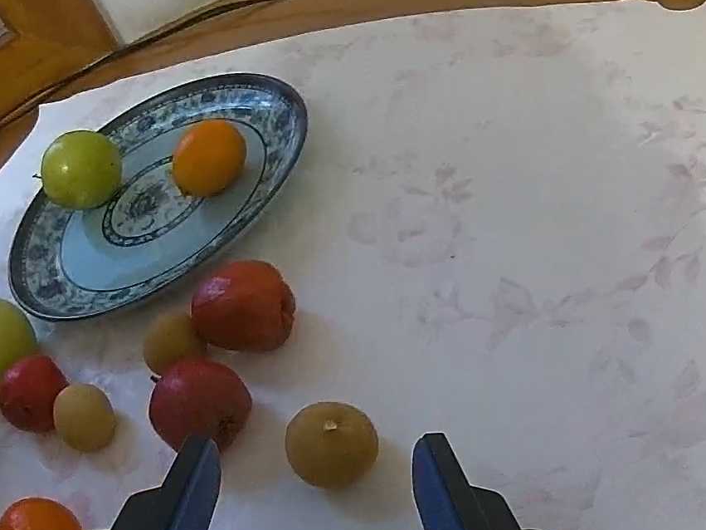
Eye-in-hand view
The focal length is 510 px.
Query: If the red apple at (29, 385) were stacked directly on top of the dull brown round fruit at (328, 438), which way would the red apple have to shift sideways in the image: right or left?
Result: right
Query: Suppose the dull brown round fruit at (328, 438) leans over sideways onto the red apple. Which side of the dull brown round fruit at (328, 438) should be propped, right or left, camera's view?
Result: left
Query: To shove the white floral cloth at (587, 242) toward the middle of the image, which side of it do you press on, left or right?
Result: right
